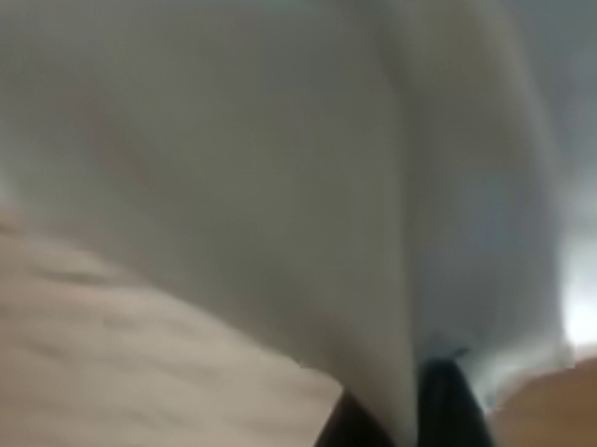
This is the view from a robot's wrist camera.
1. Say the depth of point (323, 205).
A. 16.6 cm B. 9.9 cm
B
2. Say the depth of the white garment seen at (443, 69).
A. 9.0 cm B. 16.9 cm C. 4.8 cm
A
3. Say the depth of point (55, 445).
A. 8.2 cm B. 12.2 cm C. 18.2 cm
B
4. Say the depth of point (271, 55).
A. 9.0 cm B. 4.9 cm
A
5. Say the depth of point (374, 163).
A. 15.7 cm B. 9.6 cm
B
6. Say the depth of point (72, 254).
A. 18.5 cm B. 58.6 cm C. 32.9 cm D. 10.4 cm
D
